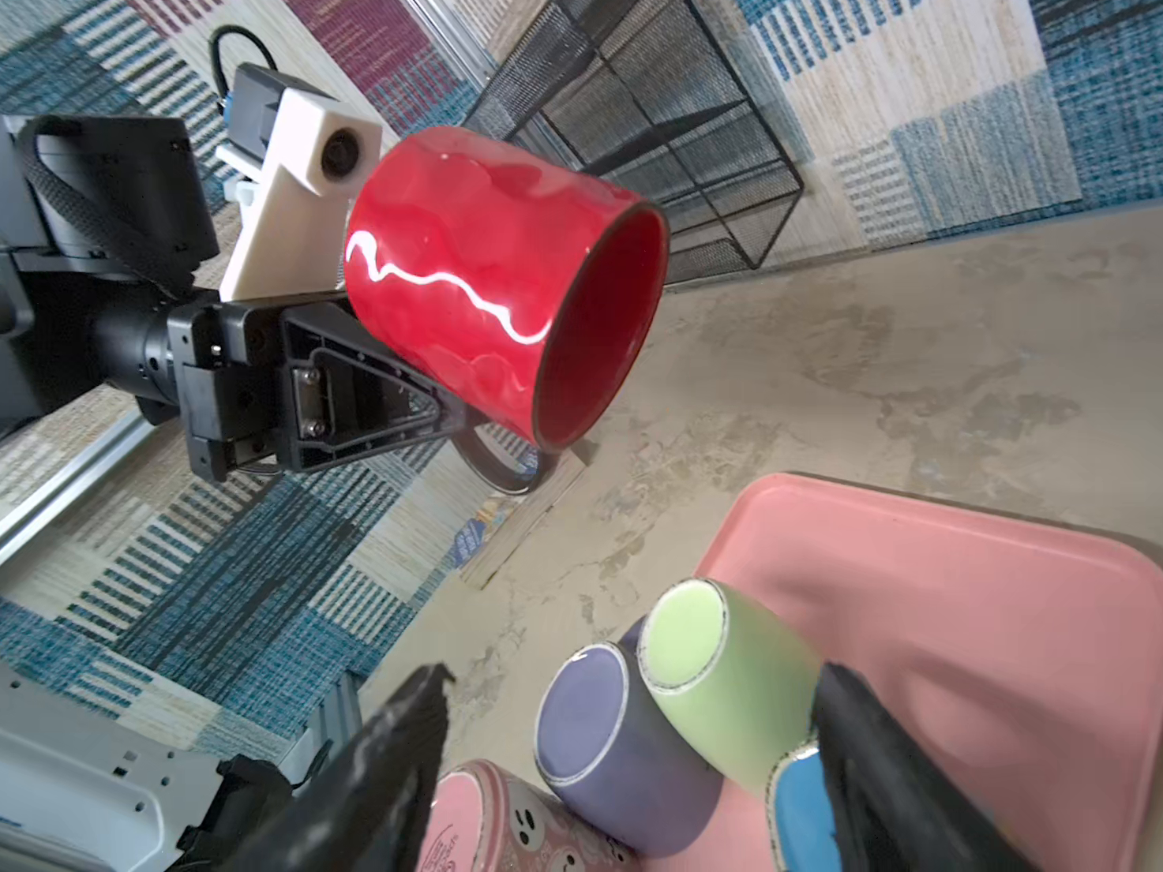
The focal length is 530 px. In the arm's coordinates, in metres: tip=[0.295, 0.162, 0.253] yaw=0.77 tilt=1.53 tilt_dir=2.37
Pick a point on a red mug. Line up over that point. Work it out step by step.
Red mug: at (506, 258)
Where the gripper would land: below the image
Gap right in the image ≈ 0.001 m
Gap up in the image ≈ 0.094 m
Image right, in the arm's axes = (cos(yaw), sin(yaw)) = (cos(0.77), sin(0.77)) = (0.718, 0.696)
Image up, in the arm's axes = (-sin(yaw), cos(yaw)) = (-0.696, 0.718)
Move = gap right × image right + gap up × image up = 0.001 × (0.718, 0.696) + 0.094 × (-0.696, 0.718) = (-0.065, 0.068) m
Target = tip + move = (0.295, 0.162) + (-0.065, 0.068) = (0.230, 0.230) m
Distance to move = √((-0.065)² + 0.068²) = 0.094 m
Already lined up (within 0.02 m)? 0.094 ≥ 0.02, so no
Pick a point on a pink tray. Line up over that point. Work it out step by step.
Pink tray: at (1006, 626)
Where the gripper would land: below the image
Gap right in the image ≈ 0.068 m
Gap up in the image ≈ 0.122 m
Image right, in the arm's axes = (cos(yaw), sin(yaw)) = (cos(0.77), sin(0.77)) = (0.718, 0.696)
Image up, in the arm's axes = (-sin(yaw), cos(yaw)) = (-0.696, 0.718)
Move = gap right × image right + gap up × image up = 0.068 × (0.718, 0.696) + 0.122 × (-0.696, 0.718) = (-0.036, 0.135) m
Target = tip + move = (0.295, 0.162) + (-0.036, 0.135) = (0.259, 0.297) m
Distance to move = √((-0.036)² + 0.135²) = 0.140 m
Already lined up (within 0.02 m)? 0.140 ≥ 0.02, so no
